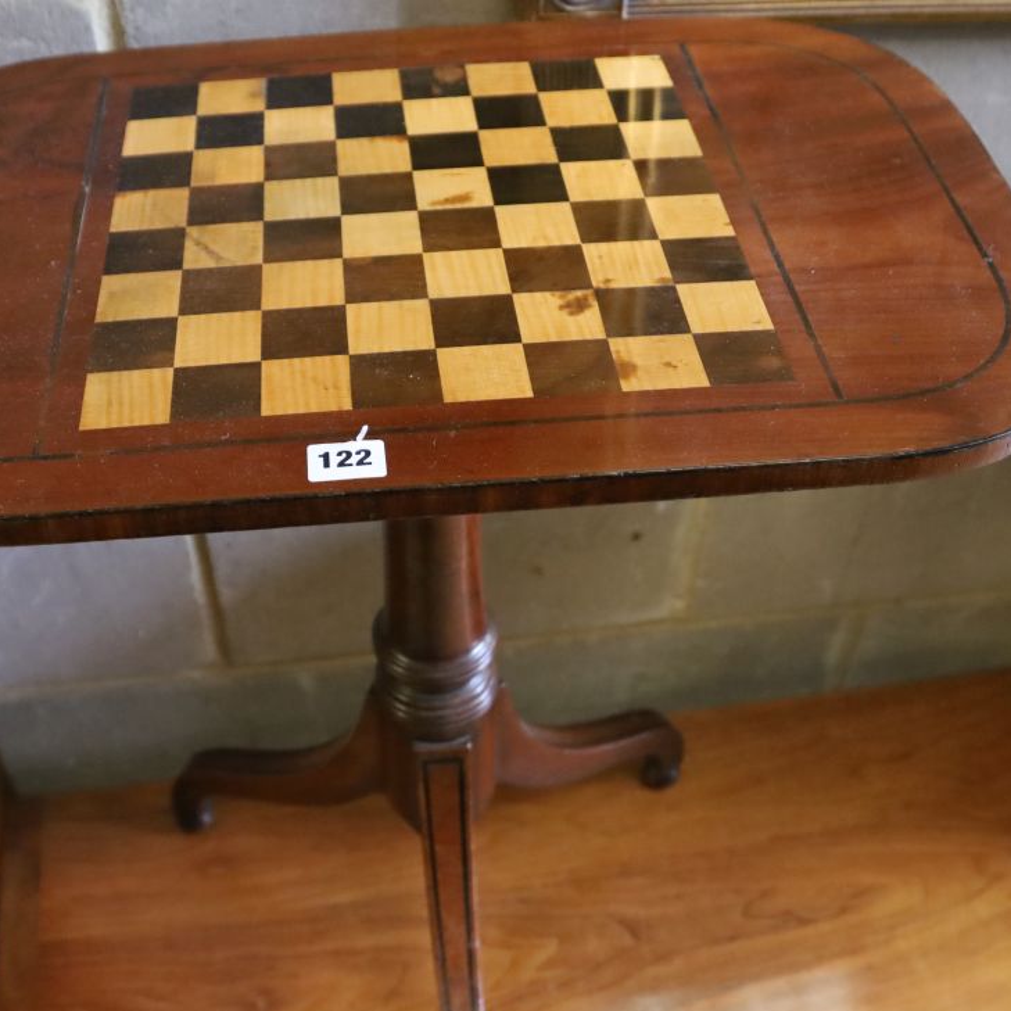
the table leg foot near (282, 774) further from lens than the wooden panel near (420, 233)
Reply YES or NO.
YES
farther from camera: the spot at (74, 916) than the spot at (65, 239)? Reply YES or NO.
YES
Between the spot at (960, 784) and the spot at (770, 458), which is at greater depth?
the spot at (960, 784)
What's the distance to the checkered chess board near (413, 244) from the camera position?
93.3 centimetres
